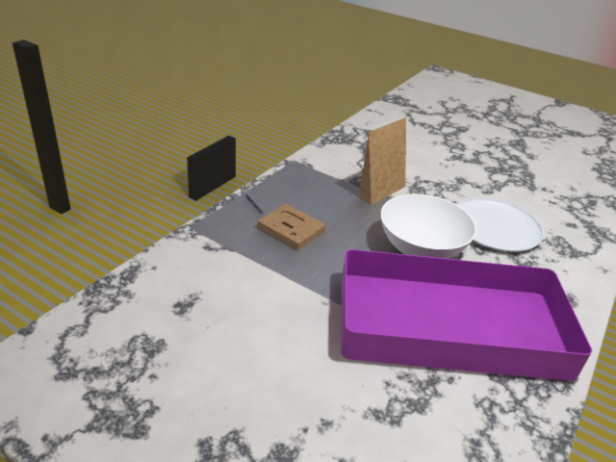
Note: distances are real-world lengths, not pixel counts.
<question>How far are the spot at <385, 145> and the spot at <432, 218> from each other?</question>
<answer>approximately 19 cm</answer>
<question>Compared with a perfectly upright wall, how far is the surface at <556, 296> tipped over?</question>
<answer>approximately 0 deg</answer>
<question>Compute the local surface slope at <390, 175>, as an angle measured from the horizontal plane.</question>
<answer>approximately 77 deg</answer>
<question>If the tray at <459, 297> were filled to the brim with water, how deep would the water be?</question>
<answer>approximately 6 cm</answer>
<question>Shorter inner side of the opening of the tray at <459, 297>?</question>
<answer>approximately 19 cm</answer>
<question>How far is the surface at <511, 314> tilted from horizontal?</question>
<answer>approximately 0 deg</answer>
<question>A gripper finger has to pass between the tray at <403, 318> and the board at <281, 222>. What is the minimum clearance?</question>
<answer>approximately 11 cm</answer>
